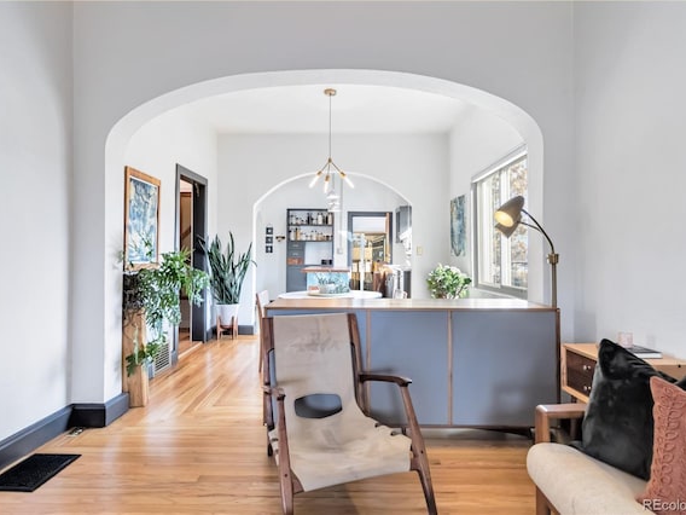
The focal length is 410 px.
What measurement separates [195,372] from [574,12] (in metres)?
4.45

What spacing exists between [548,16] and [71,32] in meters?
3.38

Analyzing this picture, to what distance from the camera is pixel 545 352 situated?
2612 mm

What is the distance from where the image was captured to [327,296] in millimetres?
3719

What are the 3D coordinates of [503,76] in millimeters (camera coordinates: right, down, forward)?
(1114, -1259, 2858)

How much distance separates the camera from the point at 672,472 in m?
1.26

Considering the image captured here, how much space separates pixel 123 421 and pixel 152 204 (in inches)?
83.2

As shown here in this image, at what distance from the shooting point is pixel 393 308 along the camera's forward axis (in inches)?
102

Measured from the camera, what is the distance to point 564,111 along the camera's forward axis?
285cm

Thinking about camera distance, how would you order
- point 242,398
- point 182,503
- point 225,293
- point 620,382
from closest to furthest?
1. point 620,382
2. point 182,503
3. point 242,398
4. point 225,293

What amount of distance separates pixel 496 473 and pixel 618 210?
1.66 meters

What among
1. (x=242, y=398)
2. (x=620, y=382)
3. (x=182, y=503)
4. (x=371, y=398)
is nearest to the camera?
(x=620, y=382)

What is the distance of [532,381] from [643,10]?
2.17m

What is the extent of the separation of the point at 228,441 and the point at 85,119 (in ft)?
8.08

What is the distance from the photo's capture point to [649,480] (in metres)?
1.38

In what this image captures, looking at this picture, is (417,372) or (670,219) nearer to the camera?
(670,219)

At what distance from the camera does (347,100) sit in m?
4.59

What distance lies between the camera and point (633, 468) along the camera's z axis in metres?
1.47

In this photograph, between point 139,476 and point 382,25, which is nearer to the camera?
point 139,476

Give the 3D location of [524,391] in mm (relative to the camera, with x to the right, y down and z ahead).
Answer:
(1149, 844, 2599)

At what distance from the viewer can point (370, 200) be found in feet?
27.0

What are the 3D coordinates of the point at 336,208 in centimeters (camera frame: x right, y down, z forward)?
(-10, -70, 581)

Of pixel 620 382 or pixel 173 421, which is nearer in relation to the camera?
pixel 620 382
